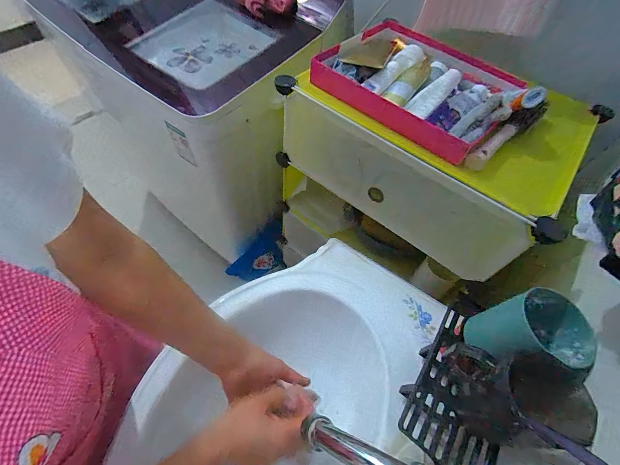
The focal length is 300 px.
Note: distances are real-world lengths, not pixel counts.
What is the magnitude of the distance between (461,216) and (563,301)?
0.515ft

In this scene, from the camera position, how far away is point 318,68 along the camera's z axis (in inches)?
19.30

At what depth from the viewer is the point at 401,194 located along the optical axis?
493 millimetres

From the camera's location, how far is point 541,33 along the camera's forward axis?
51.5 centimetres

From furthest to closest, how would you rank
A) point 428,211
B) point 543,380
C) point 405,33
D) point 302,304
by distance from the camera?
point 405,33 > point 302,304 > point 428,211 > point 543,380

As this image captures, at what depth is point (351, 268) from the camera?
559mm

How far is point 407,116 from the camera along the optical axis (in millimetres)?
436

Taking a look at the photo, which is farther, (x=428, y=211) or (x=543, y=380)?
(x=428, y=211)

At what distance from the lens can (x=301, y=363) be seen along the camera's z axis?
486 millimetres

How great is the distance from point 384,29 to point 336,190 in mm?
331

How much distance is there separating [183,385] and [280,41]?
28.56 inches

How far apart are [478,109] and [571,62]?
26.4 cm

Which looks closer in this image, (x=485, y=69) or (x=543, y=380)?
(x=543, y=380)

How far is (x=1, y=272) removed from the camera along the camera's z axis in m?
0.18

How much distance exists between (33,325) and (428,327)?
0.50 meters

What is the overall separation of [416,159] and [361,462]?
0.37 meters

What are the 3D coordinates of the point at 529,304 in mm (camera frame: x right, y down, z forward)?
(264, 87, 359)

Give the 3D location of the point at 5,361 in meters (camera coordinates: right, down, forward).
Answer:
(-0.186, 0.079, 0.182)

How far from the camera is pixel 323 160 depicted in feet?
1.87

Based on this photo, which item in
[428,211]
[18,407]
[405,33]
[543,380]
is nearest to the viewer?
[18,407]

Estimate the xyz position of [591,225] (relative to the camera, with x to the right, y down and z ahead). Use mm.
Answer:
(255, -6, 269)

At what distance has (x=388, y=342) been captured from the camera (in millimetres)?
486

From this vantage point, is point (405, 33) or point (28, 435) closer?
point (28, 435)
